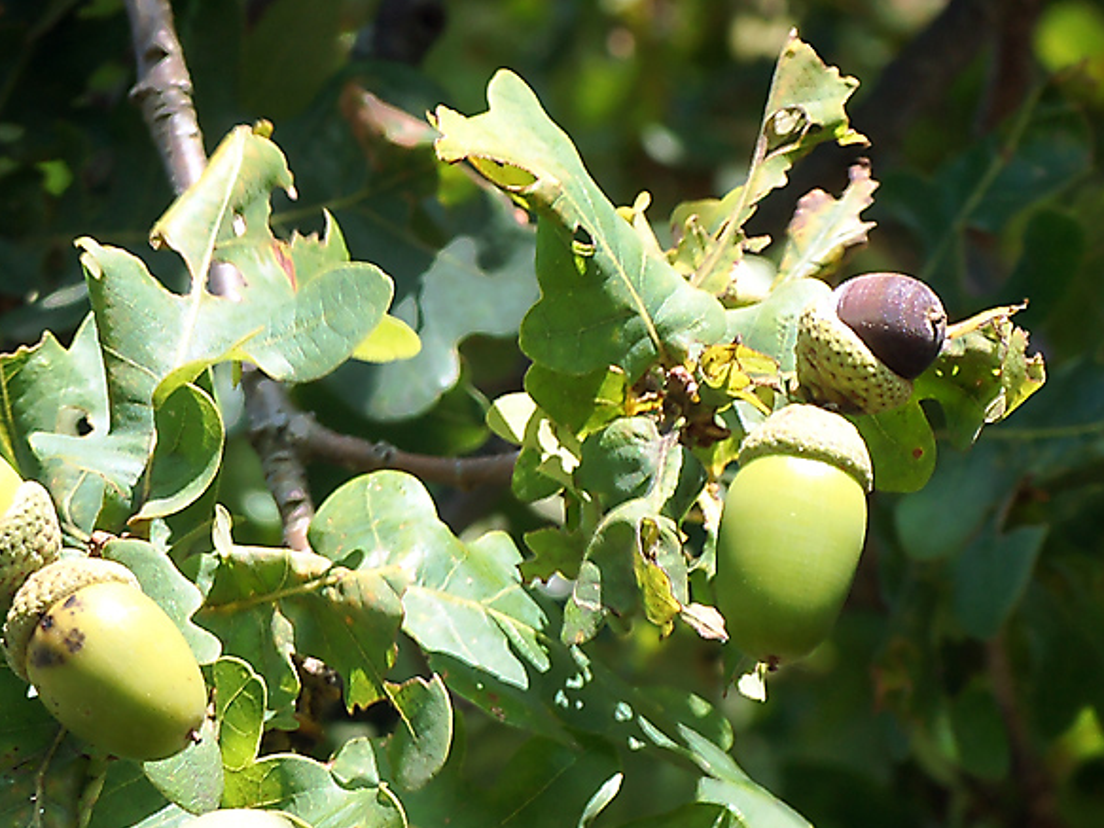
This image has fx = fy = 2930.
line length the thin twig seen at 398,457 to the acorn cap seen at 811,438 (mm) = 58
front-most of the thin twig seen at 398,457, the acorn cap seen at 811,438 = acorn cap
